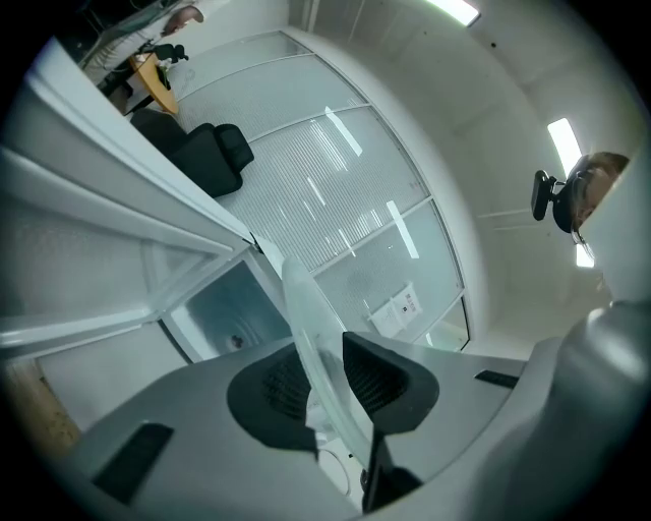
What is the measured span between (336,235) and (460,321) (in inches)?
70.52

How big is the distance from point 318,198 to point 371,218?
0.410m

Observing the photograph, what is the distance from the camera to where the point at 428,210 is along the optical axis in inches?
47.29

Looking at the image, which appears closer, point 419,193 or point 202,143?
point 202,143

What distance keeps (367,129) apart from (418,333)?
187.9cm

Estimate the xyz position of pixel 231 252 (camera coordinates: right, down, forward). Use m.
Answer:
(-0.121, -0.009, 0.177)

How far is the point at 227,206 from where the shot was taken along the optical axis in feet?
2.898

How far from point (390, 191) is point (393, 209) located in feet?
0.472

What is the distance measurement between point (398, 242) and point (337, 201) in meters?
0.569

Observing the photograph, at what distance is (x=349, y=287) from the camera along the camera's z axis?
1072mm

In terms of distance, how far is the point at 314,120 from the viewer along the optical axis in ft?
3.179

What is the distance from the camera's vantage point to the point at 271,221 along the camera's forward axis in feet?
3.117

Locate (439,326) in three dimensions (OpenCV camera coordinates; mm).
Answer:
(1180, 688, 1312)

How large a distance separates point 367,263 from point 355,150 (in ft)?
2.928

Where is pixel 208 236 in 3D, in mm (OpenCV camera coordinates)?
(-105, -21, 116)

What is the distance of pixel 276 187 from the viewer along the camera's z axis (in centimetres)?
94.5

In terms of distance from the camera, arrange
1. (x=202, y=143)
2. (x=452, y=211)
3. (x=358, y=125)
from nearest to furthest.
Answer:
(x=202, y=143) → (x=358, y=125) → (x=452, y=211)

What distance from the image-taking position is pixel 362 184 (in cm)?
106.6

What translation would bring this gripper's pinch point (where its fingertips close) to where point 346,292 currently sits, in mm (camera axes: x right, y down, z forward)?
(134, 177, 960)

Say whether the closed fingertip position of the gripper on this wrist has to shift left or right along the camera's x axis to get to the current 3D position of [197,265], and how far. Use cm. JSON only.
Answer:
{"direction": "left", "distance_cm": 16.7}

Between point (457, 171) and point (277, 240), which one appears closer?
point (277, 240)

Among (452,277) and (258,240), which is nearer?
(258,240)

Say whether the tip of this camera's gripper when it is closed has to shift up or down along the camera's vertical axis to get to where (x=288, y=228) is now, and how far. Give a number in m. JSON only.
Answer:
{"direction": "up", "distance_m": 0.261}

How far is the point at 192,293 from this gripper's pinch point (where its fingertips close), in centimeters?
25.4

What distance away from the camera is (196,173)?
68.1 centimetres

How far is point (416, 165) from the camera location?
1142mm

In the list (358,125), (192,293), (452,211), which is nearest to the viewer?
(192,293)
